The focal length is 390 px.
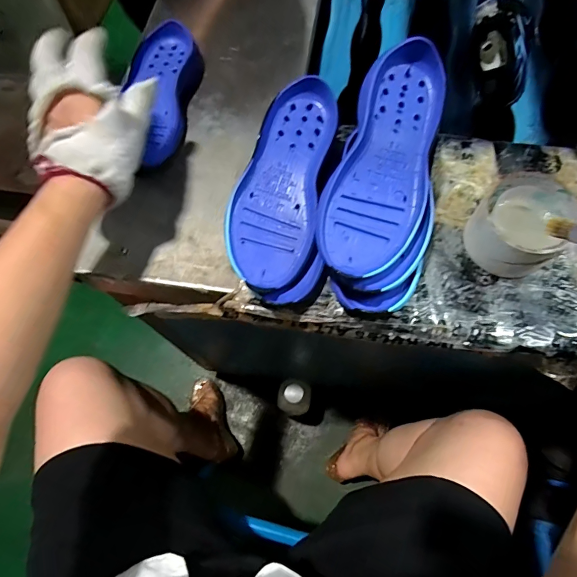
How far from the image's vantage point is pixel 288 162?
0.37 meters

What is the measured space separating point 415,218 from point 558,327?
0.547 ft

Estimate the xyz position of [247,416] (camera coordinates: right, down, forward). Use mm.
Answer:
(-105, 326, 984)

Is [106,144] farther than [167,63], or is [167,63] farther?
[167,63]

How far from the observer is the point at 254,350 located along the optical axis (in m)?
1.04

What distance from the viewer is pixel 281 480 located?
92.6cm

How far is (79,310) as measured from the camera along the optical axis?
1037 mm

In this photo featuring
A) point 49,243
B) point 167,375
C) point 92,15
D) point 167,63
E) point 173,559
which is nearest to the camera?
point 49,243

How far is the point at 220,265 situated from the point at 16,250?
0.17 m

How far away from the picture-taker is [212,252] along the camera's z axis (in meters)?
0.41

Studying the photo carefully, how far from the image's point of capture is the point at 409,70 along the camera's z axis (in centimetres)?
33.7

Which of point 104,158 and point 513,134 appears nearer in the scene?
point 104,158

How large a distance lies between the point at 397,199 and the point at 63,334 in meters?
1.00

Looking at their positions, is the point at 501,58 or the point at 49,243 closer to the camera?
the point at 49,243

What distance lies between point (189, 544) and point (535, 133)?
2.047 feet

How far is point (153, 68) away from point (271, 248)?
0.963 ft

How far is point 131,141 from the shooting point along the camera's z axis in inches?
13.28

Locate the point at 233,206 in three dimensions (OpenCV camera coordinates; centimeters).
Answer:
(-5.2, -7.6, 36.0)

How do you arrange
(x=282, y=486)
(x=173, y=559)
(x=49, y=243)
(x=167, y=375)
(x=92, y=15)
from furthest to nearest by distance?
(x=92, y=15)
(x=167, y=375)
(x=282, y=486)
(x=173, y=559)
(x=49, y=243)

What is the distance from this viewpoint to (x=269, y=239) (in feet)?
1.19

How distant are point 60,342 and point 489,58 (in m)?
1.11

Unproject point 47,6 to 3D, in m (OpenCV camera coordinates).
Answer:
(-0.742, -0.869, 1.192)

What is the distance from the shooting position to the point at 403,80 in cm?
33.6
